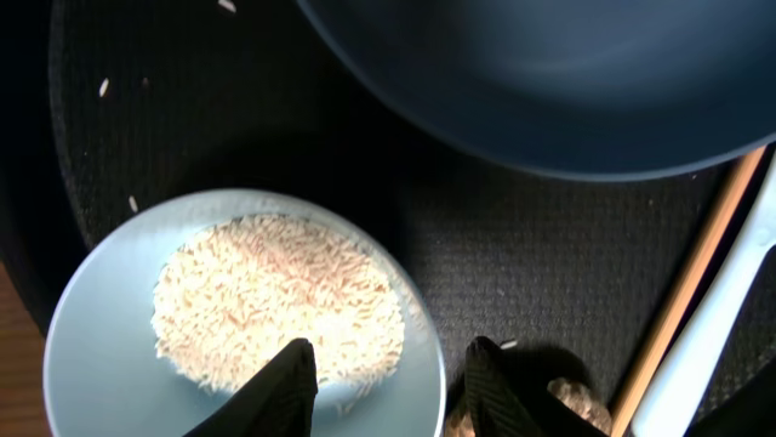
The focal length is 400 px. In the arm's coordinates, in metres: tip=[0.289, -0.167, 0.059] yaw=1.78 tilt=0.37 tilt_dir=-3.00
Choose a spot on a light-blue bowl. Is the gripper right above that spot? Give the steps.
Light-blue bowl: at (117, 392)
Spot straight below the gripper: (384, 297)
Offset right in the picture: about -0.091 m
Offset up in the picture: about -0.030 m
Picture right, in the arm's axes = (cos(yaw), sin(yaw)) = (cos(1.78), sin(1.78)) = (-0.208, 0.978)
Picture up, in the arm's axes = (-sin(yaw), cos(yaw)) = (-0.978, -0.208)
Move = offset right * picture right + offset up * picture up = -0.091 * (-0.208, 0.978) + (-0.030) * (-0.978, -0.208) = (0.048, -0.083) m
Target = tip + move = (0.289, -0.167) + (0.048, -0.083) = (0.337, -0.250) m
Length of the move = sqrt(0.048^2 + (-0.083)^2) = 0.096 m
Lined up (within 0.02 m)? 0.096 >= 0.02, so no
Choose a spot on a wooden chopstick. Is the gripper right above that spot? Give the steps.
Wooden chopstick: at (674, 307)
Spot straight below the gripper: (384, 297)
Offset right in the picture: about 0.117 m
Offset up in the picture: about -0.006 m
Picture right, in the arm's axes = (cos(yaw), sin(yaw)) = (cos(1.78), sin(1.78)) = (-0.208, 0.978)
Picture up, in the arm's axes = (-sin(yaw), cos(yaw)) = (-0.978, -0.208)
Move = offset right * picture right + offset up * picture up = 0.117 * (-0.208, 0.978) + (-0.006) * (-0.978, -0.208) = (-0.018, 0.116) m
Target = tip + move = (0.289, -0.167) + (-0.018, 0.116) = (0.271, -0.051) m
Length of the move = sqrt((-0.018)^2 + 0.116^2) = 0.117 m
Lined up (within 0.02 m)? 0.117 >= 0.02, so no
